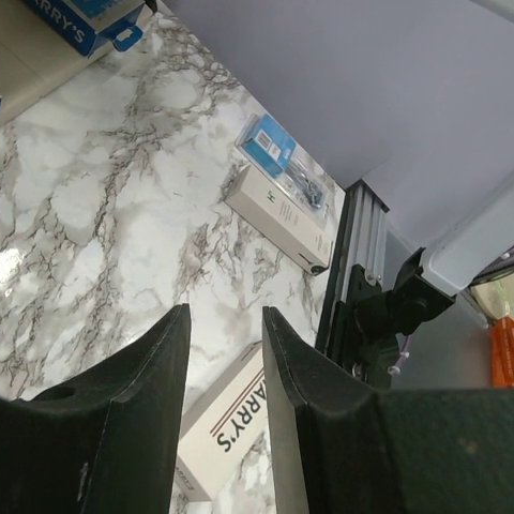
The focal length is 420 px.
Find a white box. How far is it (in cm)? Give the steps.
Location: (254, 197)
Opposite edges: (236, 180), (328, 265)
Apparent size = sqrt((328 - 236)**2 + (265 - 180)**2) = 125 px
Actual size ~ 17.2 cm
Depth = focal length * actual size / apparent size = 420 * 17.2 / 125 = 57.8 cm
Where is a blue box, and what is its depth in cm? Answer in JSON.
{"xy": [87, 24], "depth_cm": 41.0}
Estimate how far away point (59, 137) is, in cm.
41.5
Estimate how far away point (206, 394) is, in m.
0.406
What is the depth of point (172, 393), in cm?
11.1
